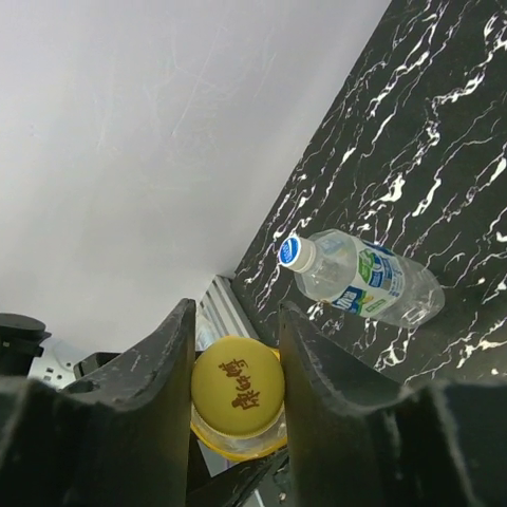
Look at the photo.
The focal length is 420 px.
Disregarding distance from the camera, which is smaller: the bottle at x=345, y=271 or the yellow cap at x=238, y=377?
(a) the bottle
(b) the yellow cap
(b) the yellow cap

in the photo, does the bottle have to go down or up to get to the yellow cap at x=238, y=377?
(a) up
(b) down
(b) down

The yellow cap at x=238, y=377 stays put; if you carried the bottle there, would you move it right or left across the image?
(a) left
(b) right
(a) left

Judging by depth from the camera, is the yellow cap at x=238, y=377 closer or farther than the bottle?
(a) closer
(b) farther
(a) closer

